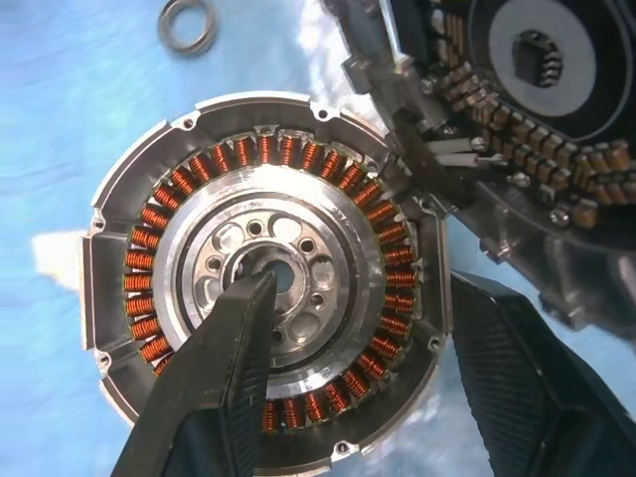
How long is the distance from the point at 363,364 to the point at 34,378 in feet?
0.44

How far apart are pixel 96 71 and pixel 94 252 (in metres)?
0.08

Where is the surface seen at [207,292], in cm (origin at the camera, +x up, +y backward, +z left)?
(-1.5, -11.1, 3.1)

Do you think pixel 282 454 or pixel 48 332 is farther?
pixel 48 332

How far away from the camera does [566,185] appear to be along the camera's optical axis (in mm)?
60

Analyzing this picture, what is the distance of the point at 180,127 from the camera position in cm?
10.7

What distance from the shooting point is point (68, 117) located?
0.15m

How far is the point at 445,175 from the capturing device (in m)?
0.08

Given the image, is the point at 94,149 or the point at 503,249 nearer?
the point at 503,249

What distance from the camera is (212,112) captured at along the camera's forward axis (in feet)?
0.35

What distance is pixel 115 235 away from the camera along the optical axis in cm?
11.2

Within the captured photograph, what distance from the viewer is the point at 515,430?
0.07 m

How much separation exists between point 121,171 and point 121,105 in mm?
54

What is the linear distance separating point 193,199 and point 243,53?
6.0 centimetres

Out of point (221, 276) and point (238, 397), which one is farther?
point (221, 276)

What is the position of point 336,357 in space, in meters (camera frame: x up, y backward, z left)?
(-0.033, -0.109, -0.005)

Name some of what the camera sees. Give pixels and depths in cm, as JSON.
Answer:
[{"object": "lid", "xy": [537, 118], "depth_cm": 6.0}, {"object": "motor housing", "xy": [306, 326], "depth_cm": 10.9}]

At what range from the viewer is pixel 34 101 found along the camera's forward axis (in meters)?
0.15
